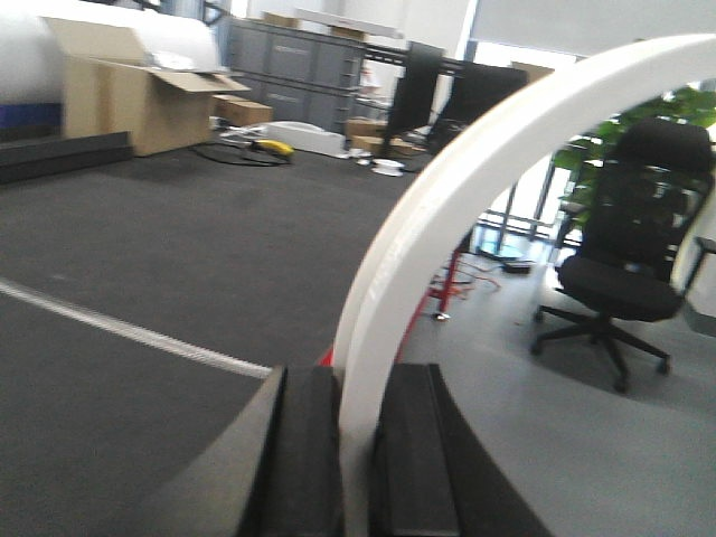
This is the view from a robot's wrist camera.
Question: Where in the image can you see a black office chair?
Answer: column 632, row 235

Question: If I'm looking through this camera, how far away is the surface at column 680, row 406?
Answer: Approximately 2.283 m.

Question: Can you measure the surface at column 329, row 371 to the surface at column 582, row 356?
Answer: Approximately 2.726 m.

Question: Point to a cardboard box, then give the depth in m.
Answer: column 135, row 94, 1.502 m

